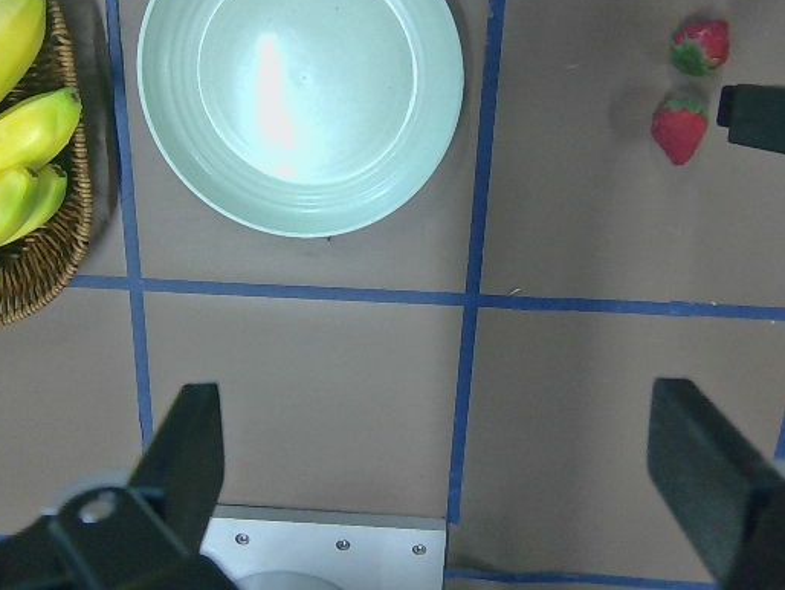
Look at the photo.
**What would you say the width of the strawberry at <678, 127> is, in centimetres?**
about 3.2 cm

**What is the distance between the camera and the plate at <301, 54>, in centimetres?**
about 44.2 cm

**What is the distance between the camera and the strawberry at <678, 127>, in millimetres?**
about 433 mm

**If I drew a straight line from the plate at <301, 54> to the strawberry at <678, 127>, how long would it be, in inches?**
about 9.2 in

